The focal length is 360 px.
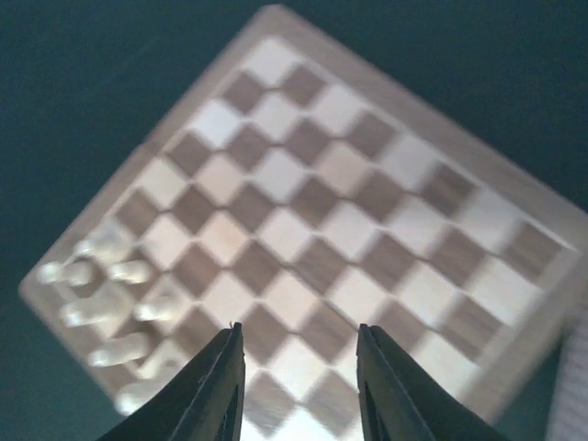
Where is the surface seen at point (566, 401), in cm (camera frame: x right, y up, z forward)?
(16.9, -11.0, 21.8)

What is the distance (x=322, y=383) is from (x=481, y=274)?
0.118m

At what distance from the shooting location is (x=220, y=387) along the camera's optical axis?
2.75 inches

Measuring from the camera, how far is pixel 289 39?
26.3 centimetres

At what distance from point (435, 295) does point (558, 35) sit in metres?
0.216

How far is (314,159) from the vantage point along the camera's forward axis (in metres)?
0.244

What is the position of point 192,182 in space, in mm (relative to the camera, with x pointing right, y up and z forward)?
(-69, 28, 252)

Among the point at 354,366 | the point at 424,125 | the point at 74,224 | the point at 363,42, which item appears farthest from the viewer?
the point at 363,42

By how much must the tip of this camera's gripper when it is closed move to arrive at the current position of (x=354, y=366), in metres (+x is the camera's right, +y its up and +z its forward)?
(0.036, -0.054, 0.122)

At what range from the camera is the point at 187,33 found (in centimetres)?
30.4

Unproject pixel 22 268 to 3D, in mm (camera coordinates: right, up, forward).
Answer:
(-216, -38, 287)

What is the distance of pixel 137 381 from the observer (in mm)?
232

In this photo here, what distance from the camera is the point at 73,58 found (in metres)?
0.316

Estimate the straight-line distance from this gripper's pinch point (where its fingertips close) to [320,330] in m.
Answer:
0.134

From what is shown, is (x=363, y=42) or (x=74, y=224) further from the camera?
(x=363, y=42)

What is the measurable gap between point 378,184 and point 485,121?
98 millimetres

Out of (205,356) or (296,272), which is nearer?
(205,356)

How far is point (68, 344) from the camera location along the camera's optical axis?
0.270 meters

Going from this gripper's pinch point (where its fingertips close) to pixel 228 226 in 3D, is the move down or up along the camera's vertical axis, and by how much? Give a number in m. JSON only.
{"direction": "up", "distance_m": 0.030}

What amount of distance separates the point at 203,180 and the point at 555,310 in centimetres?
23.5

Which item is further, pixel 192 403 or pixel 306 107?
pixel 306 107

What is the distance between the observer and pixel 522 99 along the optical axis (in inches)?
10.06

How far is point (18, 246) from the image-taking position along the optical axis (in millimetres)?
291

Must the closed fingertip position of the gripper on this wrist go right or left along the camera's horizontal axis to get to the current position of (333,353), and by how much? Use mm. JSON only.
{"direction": "right", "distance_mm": 24}

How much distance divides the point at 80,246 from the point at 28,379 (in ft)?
0.375

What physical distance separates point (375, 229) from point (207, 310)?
12.1cm

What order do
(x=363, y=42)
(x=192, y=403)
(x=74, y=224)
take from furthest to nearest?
(x=363, y=42) > (x=74, y=224) > (x=192, y=403)
